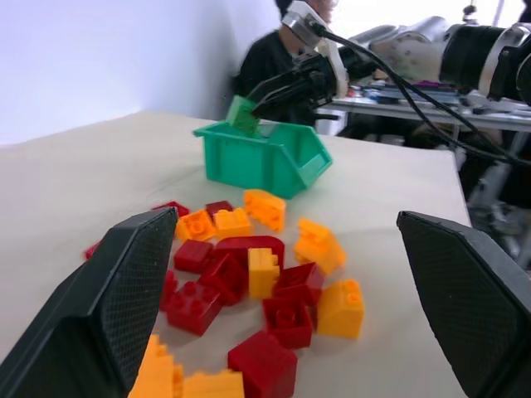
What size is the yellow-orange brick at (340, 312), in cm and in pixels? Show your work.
Real size ≈ 3.8 cm
Edge pixels: (340, 281), (340, 336)
Apparent size = 336 - 281 = 55 px
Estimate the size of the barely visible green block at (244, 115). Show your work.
Real size ≈ 3.9 cm
Edge pixels: (229, 108), (258, 122)
Apparent size = sqrt((258 - 229)^2 + (122 - 108)^2) = 32 px
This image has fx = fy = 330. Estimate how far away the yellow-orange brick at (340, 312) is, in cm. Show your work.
Distance = focal length * real size / apparent size = 330 * 3.8 / 55 = 22.8 cm
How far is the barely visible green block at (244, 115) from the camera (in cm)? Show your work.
Distance = focal length * real size / apparent size = 330 * 3.9 / 32 = 40.2 cm
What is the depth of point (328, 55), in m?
0.350
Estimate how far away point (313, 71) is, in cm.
35.8
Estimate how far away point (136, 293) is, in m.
0.071
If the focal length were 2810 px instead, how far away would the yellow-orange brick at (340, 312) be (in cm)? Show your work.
Distance = focal length * real size / apparent size = 2810 * 3.8 / 55 = 194.1 cm
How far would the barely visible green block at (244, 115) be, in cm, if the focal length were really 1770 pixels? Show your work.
Distance = focal length * real size / apparent size = 1770 * 3.9 / 32 = 215.7 cm
